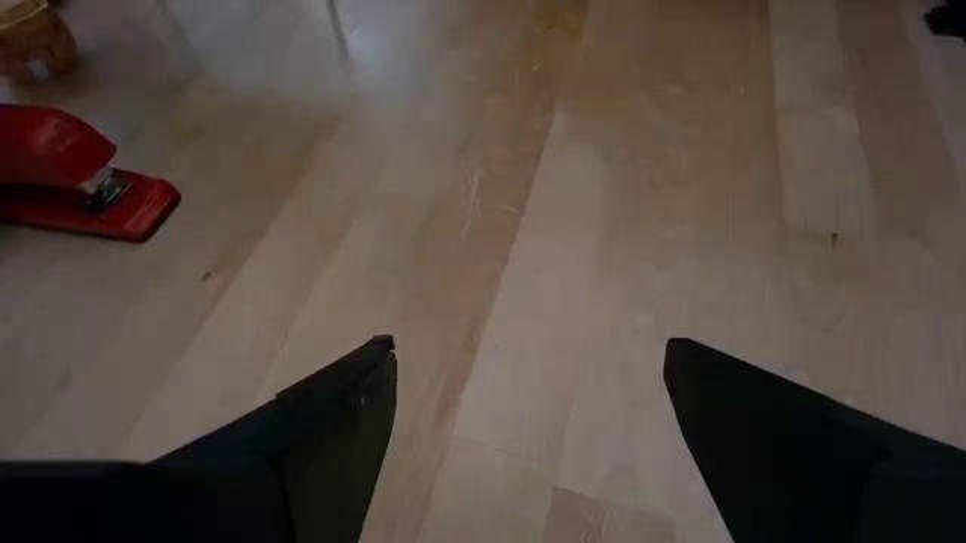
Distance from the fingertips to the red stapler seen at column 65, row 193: 29.3 cm.
